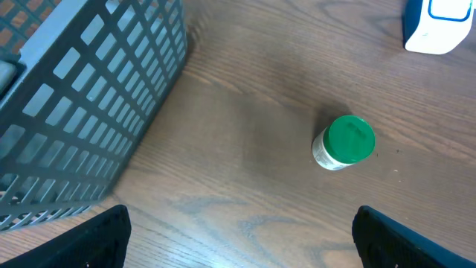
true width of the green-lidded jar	2.4 inches
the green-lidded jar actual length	3.9 inches
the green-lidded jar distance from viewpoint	13.0 inches
